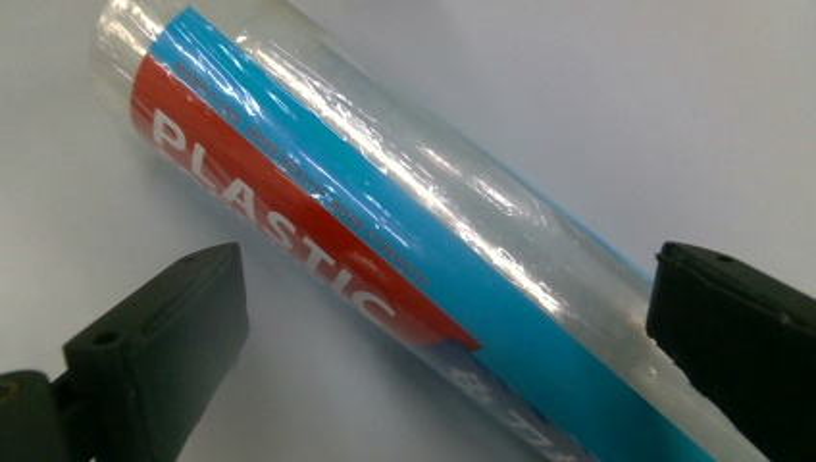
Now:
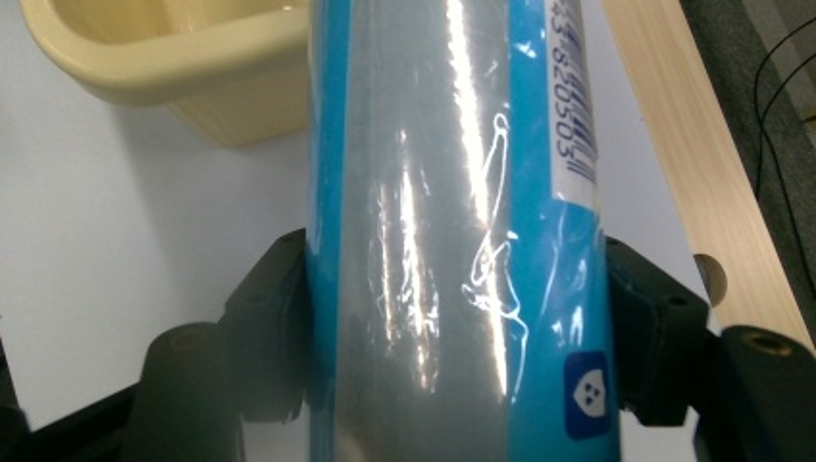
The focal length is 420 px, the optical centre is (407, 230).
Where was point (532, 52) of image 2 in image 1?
moved
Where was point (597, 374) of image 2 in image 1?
moved
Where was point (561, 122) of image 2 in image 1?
moved
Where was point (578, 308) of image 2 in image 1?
moved
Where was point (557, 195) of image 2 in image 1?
moved
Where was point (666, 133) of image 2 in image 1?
out of view
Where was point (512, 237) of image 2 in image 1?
moved
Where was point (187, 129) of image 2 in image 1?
out of view
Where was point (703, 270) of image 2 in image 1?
out of view
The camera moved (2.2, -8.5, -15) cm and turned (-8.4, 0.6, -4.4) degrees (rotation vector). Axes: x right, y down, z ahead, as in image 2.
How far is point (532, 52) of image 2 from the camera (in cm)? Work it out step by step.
Match in image 1: it moved, so can't triangulate
Depth ≈ 7.2 cm
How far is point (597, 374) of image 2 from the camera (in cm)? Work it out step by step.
Match in image 1: it moved, so can't triangulate
Depth ≈ 6.8 cm
